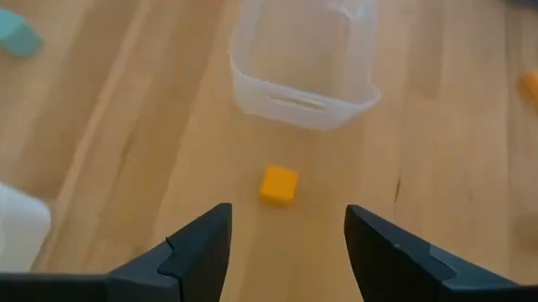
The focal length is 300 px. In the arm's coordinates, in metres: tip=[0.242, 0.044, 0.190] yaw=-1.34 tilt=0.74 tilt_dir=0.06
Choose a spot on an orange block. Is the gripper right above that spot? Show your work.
Orange block: pixel (281, 177)
Where the gripper would land: (243, 260)
Offset right in the picture: about 0.031 m
Offset up in the picture: about 0.074 m
Picture right, in the arm's axes = (cos(yaw), sin(yaw)) = (cos(-1.34), sin(-1.34)) = (0.229, -0.973)
Picture up, in the arm's axes = (-sin(yaw), cos(yaw)) = (0.973, 0.229)
Move = offset right * picture right + offset up * picture up = 0.031 * (0.229, -0.973) + 0.074 * (0.973, 0.229) = (0.079, -0.013) m
Target = tip + move = (0.242, 0.044) + (0.079, -0.013) = (0.321, 0.031) m
Length of the move = sqrt(0.079^2 + (-0.013)^2) = 0.080 m
Lined up (within 0.02 m)? 0.080 >= 0.02, so no
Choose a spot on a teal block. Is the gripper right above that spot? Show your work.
Teal block: pixel (3, 25)
Where the gripper would land: (243, 260)
Offset right in the picture: about -0.240 m
Offset up in the picture: about 0.210 m
Picture right, in the arm's axes = (cos(yaw), sin(yaw)) = (cos(-1.34), sin(-1.34)) = (0.229, -0.973)
Picture up, in the arm's axes = (-sin(yaw), cos(yaw)) = (0.973, 0.229)
Move = offset right * picture right + offset up * picture up = -0.240 * (0.229, -0.973) + 0.210 * (0.973, 0.229) = (0.149, 0.282) m
Target = tip + move = (0.242, 0.044) + (0.149, 0.282) = (0.391, 0.326) m
Length of the move = sqrt(0.149^2 + 0.282^2) = 0.319 m
Lined up (within 0.02 m)? 0.319 >= 0.02, so no
